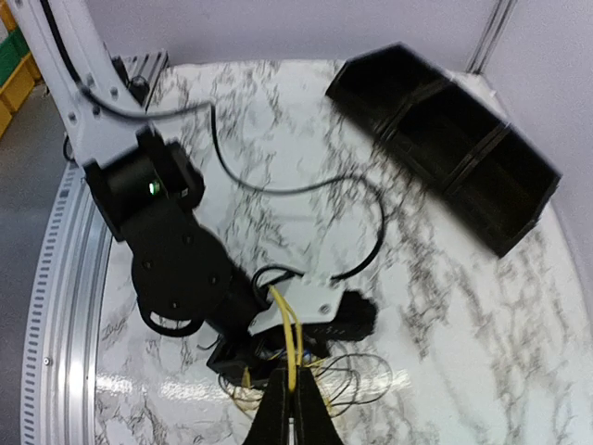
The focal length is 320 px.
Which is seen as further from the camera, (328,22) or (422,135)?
(328,22)

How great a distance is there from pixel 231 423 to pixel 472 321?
1.017 ft

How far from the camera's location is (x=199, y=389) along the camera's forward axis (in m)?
0.304

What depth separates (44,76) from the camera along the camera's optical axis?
0.500 ft

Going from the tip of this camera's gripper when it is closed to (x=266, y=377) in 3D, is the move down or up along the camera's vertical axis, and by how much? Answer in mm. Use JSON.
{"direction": "down", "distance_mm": 75}

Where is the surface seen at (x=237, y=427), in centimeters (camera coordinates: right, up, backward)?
(-5.4, -21.9, -28.6)

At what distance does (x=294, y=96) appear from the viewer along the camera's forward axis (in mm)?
524

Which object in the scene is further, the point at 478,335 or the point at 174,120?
the point at 174,120

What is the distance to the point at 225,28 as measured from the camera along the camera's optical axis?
56.7cm

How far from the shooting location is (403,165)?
457mm

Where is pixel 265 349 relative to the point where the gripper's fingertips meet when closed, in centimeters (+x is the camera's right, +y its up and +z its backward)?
(-2.0, -5.5, -15.5)

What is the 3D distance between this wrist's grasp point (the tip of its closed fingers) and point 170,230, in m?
0.111

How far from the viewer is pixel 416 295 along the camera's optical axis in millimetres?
362

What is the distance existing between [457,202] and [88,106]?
0.421 meters

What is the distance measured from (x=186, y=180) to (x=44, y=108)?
58.1 centimetres

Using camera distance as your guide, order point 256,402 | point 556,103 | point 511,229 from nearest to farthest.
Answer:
point 256,402 < point 511,229 < point 556,103

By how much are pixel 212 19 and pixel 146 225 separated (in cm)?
56.3

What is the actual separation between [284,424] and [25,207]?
1.839ft

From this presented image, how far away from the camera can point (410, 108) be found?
16.29 inches

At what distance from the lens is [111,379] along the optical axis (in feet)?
0.984

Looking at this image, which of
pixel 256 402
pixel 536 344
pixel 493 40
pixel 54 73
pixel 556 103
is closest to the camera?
pixel 54 73

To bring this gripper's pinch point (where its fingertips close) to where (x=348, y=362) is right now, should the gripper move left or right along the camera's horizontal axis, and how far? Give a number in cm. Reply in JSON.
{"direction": "right", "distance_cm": 6.5}

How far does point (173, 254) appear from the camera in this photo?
0.170 m

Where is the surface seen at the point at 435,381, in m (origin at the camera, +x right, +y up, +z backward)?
(0.170, -0.186, -0.311)

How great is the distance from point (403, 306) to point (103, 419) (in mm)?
380

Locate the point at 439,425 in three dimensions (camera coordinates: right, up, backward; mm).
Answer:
(172, -233, -285)

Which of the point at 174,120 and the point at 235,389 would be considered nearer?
the point at 235,389
